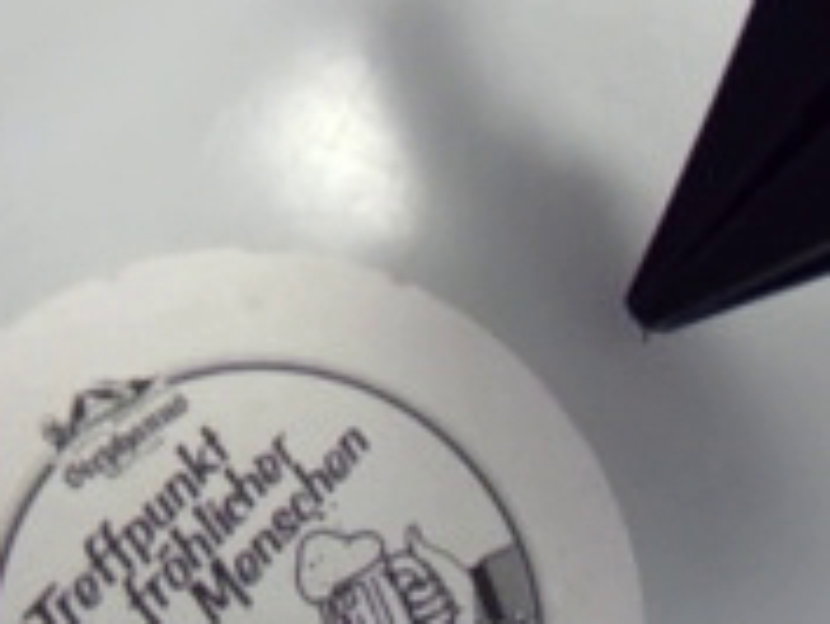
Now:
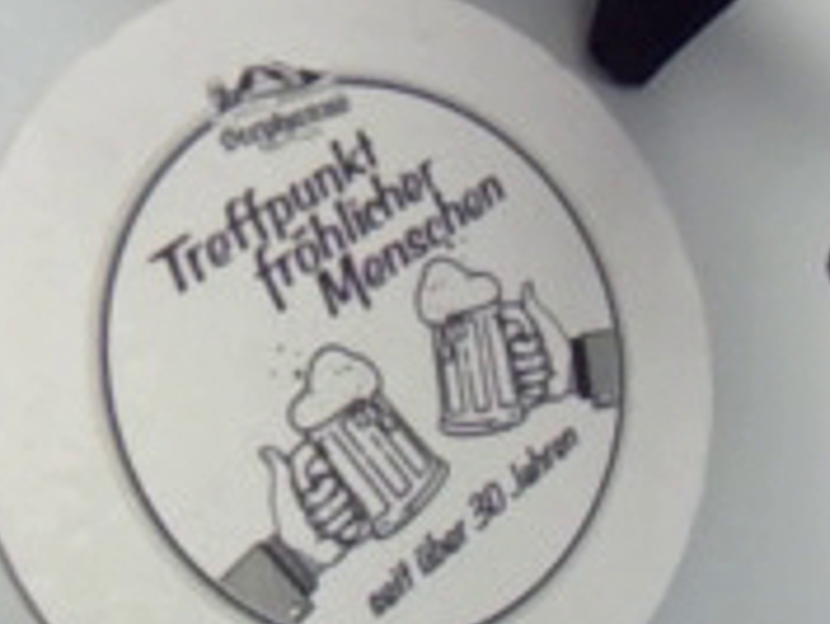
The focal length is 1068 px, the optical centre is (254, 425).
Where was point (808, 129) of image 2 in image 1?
out of view
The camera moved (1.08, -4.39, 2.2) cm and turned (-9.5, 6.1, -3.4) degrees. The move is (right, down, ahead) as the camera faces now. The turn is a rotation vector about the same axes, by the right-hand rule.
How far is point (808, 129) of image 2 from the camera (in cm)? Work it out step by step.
Same point in image 1: out of view, so can't triangulate
Estimated depth ≈ 16.5 cm
